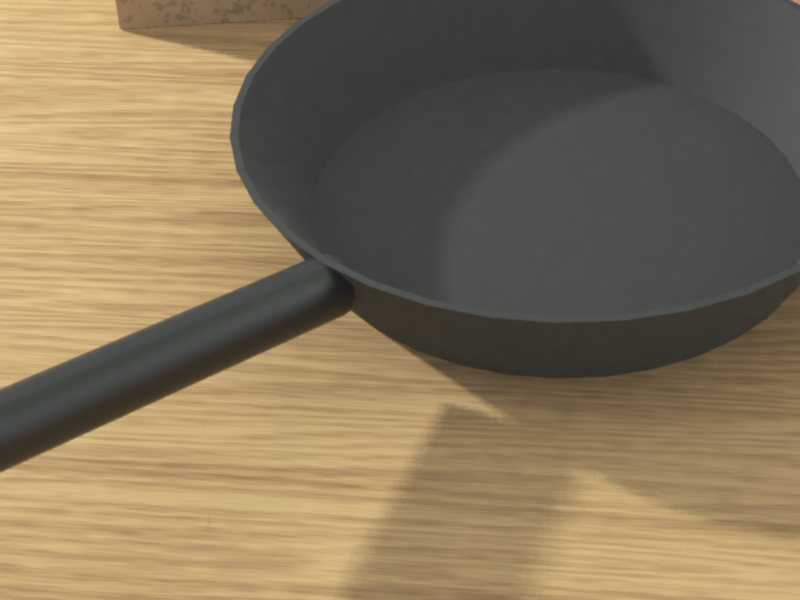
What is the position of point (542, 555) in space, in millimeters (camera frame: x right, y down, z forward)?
(43, 78, 543)

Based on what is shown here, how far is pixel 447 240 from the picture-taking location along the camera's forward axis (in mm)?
659

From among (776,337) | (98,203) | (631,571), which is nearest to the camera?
(631,571)

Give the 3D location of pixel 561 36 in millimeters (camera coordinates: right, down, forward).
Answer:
(67, -110, 745)

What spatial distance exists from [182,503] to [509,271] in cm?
15.3

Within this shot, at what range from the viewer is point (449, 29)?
73.9 centimetres

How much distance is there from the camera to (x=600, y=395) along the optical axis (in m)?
0.597

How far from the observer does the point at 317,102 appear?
2.305ft

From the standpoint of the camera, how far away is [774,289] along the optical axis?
57.7cm

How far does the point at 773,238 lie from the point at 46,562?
0.285 metres

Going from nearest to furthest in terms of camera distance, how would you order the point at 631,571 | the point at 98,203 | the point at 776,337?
the point at 631,571 < the point at 776,337 < the point at 98,203

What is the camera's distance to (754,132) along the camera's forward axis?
0.705 metres

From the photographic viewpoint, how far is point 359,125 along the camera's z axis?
719 mm

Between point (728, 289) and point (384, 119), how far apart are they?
0.167m

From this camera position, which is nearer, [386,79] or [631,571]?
[631,571]

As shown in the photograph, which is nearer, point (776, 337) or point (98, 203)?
point (776, 337)

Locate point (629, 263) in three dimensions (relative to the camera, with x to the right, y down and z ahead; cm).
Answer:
(8.3, -1.3, 64.4)

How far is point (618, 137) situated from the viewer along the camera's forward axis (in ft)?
2.317

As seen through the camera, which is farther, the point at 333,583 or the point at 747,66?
the point at 747,66

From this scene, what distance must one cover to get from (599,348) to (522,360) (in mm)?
28

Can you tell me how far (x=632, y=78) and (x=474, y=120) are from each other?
0.072 meters

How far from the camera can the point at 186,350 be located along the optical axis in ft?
1.777

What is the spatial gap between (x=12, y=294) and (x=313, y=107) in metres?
0.139
